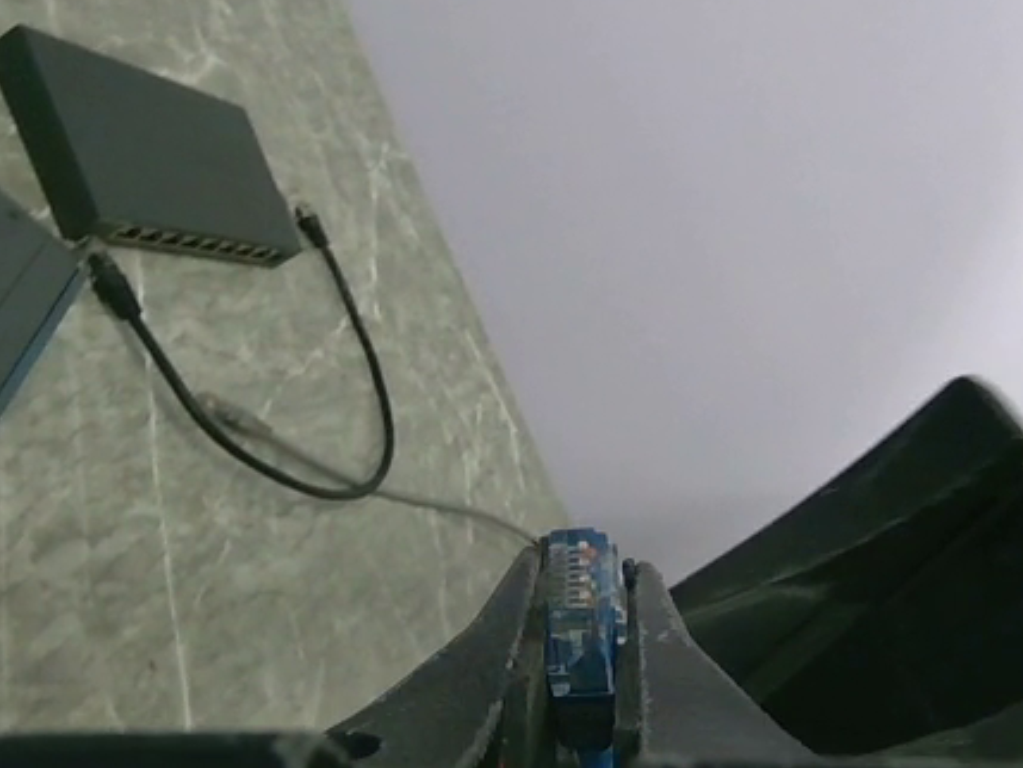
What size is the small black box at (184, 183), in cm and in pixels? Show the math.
Physical size ≈ 16.1 cm
Opposite edges: (17, 121), (292, 223)
Apparent size = √((292 - 17)² + (223 - 121)²) = 293 px
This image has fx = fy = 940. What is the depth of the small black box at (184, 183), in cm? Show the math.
Distance = focal length × physical size / apparent size = 940 × 16.1 / 293 = 51.7 cm
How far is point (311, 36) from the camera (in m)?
0.768
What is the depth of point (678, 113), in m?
0.820
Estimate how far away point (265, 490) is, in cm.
50.3
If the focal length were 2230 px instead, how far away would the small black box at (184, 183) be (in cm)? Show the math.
Distance = focal length × physical size / apparent size = 2230 × 16.1 / 293 = 122.5 cm
